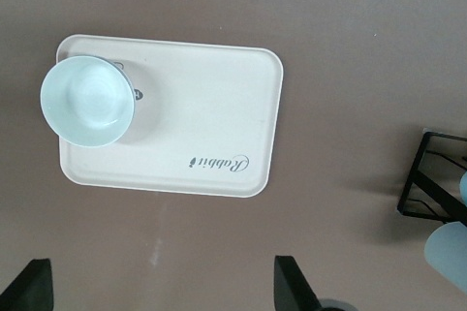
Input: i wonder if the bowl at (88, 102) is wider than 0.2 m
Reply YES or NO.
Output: NO
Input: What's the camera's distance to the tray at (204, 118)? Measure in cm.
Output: I'd say 53.4 cm.
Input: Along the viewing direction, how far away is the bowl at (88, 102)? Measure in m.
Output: Close to 0.516 m.
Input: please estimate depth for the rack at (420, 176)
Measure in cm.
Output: Looks like 52.6 cm.
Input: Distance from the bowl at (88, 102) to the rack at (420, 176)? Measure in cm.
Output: Best guess: 47.7 cm.
